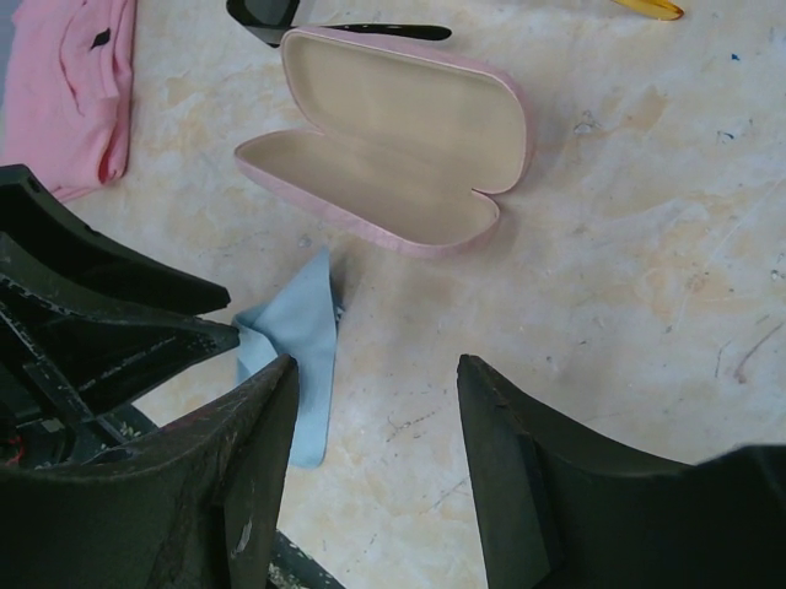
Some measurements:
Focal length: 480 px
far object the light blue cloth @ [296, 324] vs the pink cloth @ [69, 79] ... The pink cloth.
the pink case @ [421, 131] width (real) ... 8.9 cm.
